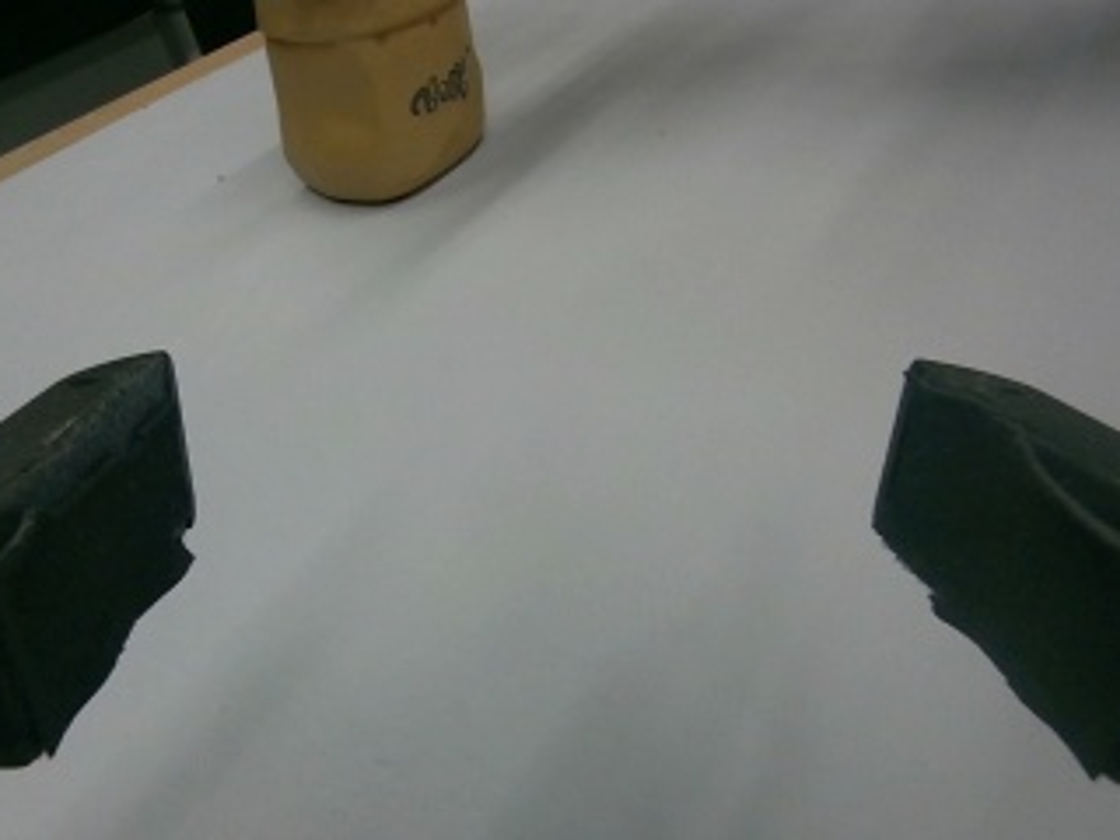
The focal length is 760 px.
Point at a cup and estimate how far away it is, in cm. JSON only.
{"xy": [372, 89], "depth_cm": 26.3}
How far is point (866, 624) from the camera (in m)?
0.144
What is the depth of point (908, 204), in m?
0.241
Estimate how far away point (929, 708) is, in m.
0.131
